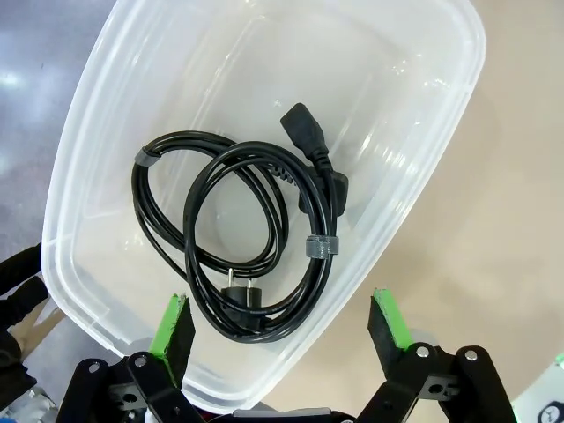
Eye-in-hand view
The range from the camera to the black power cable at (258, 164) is 24.4 centimeters.
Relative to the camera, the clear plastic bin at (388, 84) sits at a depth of 23.5 centimeters.
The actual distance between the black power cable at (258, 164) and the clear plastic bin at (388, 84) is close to 12.5 centimeters.
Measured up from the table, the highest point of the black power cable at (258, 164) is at 10.6 centimeters.
